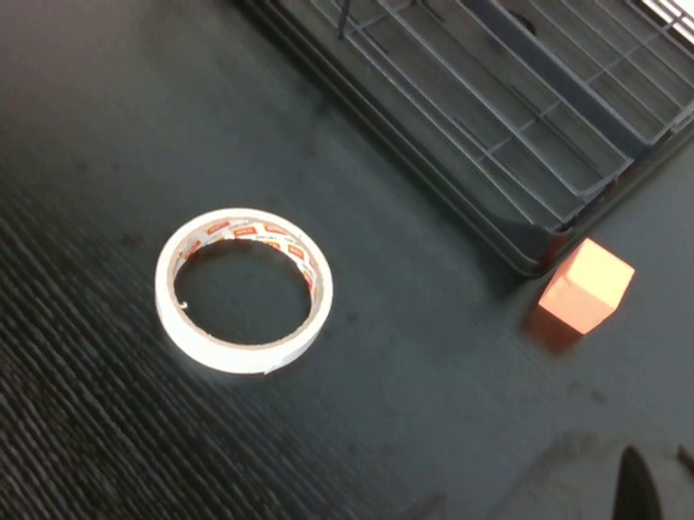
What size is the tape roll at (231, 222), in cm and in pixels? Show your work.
True size ≈ 9.3 cm
Edges: (155, 290), (331, 290)
Size in the image = 331 − 155 = 176 px
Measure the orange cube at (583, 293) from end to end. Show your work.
True size ≈ 5.1 cm
Edges: (564, 323), (610, 254)
Size in the image = √((610 − 564)² + (323 − 254)²) = 83 px
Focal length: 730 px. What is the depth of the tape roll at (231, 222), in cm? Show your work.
Depth = focal length × true size ÷ size in the image = 730 × 9.3 ÷ 176 = 38.6 cm
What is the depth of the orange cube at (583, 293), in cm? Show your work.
Depth = focal length × true size ÷ size in the image = 730 × 5.1 ÷ 83 = 44.9 cm
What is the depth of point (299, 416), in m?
0.386
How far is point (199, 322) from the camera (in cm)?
39.5
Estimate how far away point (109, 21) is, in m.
0.466
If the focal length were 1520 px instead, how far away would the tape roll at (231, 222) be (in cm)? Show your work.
Depth = focal length × true size ÷ size in the image = 1520 × 9.3 ÷ 176 = 80.3 cm
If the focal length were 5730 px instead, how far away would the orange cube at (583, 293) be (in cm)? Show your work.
Depth = focal length × true size ÷ size in the image = 5730 × 5.1 ÷ 83 = 352.1 cm
